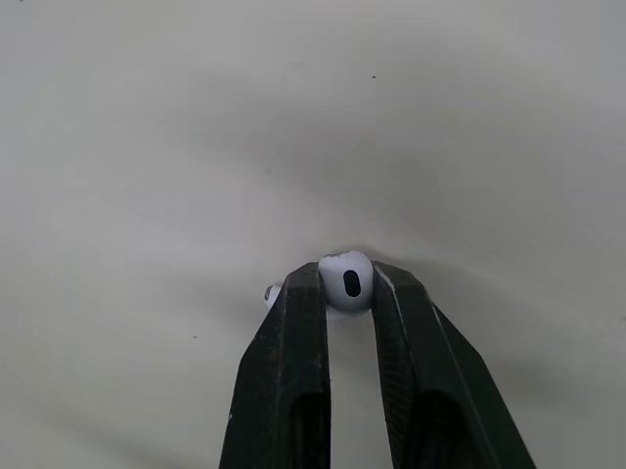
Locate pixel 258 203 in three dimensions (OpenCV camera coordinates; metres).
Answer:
(-0.017, -0.009, 0.117)

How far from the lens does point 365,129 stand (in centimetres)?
11.6

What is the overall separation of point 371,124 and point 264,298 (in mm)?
62

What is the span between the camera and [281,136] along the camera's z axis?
0.12m

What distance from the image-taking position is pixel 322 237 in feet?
0.39

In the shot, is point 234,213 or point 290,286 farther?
point 234,213

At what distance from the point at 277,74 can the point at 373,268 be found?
0.07 metres

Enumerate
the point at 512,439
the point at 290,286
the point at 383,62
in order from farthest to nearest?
1. the point at 383,62
2. the point at 290,286
3. the point at 512,439

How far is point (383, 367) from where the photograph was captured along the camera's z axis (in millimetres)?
79

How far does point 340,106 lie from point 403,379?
81 millimetres

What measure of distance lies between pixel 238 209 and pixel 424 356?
0.240 feet

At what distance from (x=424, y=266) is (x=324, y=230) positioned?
0.03m

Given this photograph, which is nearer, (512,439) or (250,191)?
(512,439)

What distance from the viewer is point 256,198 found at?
0.12 metres

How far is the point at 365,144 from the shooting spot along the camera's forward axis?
0.12m

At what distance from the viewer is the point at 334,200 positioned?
118 millimetres

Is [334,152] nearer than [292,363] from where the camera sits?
No

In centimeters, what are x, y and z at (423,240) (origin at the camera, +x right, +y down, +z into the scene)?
(3.4, 0.2, 11.9)

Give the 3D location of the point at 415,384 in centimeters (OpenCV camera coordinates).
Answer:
(1.6, 2.4, 6.1)

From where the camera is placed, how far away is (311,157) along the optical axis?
11.7 cm

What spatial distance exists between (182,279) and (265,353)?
0.06m

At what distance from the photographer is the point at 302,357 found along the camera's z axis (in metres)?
0.06

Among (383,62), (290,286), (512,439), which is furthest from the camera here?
(383,62)
